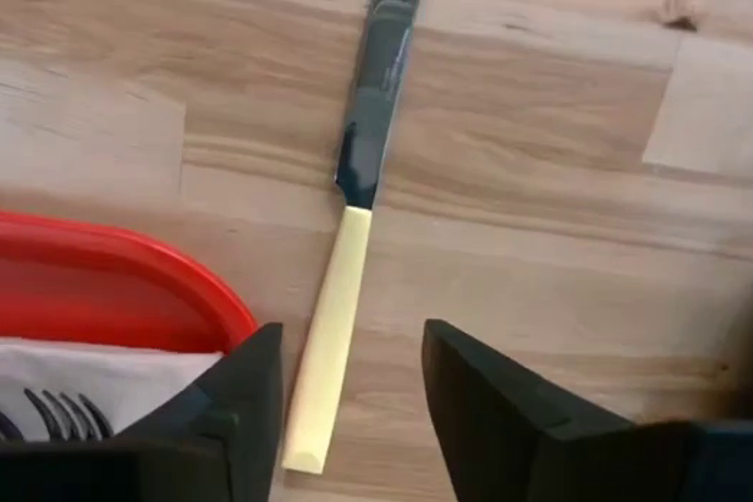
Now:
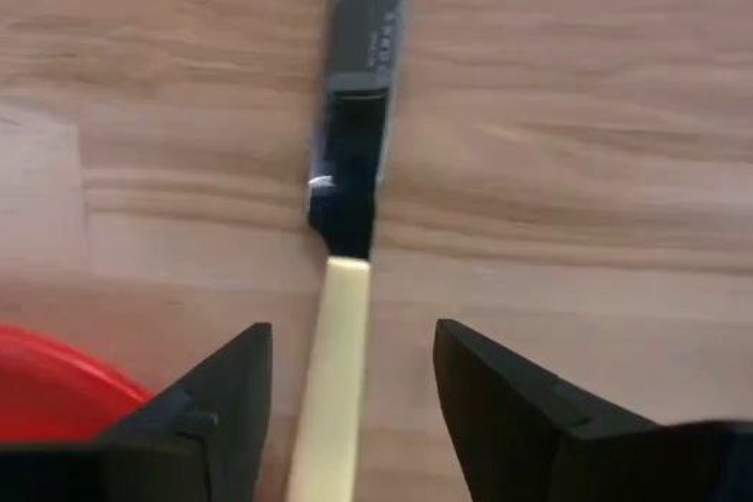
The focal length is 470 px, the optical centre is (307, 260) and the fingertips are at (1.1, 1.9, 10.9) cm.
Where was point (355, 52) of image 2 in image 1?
[375, 78]
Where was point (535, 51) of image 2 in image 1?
[481, 90]
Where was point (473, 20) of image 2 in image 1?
[448, 67]
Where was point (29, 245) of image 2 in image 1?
[137, 184]
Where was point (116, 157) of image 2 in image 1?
[209, 128]
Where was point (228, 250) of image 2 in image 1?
[276, 197]
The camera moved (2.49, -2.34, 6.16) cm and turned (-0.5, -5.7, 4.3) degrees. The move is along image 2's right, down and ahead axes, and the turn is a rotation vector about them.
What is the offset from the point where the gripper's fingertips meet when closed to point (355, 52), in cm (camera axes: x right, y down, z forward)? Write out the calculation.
Same point in image 1: (375, 78)
Lens distortion: small
Without the rotation = (375, 78) rotated by (0.5, 5.7, -4.3) degrees = (409, 63)
Disparity in x = 409 - 355 = 54 px
Pixels from centre = 409 - 307 = 102 px
Depth = (focal length * move right - pixels from centre * move ahead) / disparity = (470 * 2.49 - 102 * 6.16) / 54 = (1170.3 - 628.32) / 54 = 541.98 / 54 = 10.0 cm
Right of the camera = (x - centre x) * depth / focal length = (355 - 307) * 10.0 / 470 = 1.0 cm
Down from the camera = (y - centre y) * depth / focal length = (52 - 260) * 10.0 / 470 = -4.4 cm
Offset = (right, down, depth) - fingertips = (1.0, -4.4, 10.0) - (1.1, 1.9, 10.9) = (-0.1, -6.3, -0.9) cm
Between the fingers? no
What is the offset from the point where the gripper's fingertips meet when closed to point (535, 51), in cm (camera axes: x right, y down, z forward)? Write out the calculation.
Same point in image 1: (481, 90)
Lens distortion: small, but the parallax is too slight for a reliable depth
Estimated depth ~ 10.4 cm
Right of the camera = (x - centre x) * depth / focal length = (535 - 307) * 10.4 / 470 = 5.0 cm
Down from the camera = (y - centre y) * depth / focal length = (51 - 260) * 10.4 / 470 = -4.6 cm
Offset = (right, down, depth) - fingertips = (5.0, -4.6, 10.4) - (1.1, 1.9, 10.9) = (3.9, -6.5, -0.5) cm
Between the fingers? no
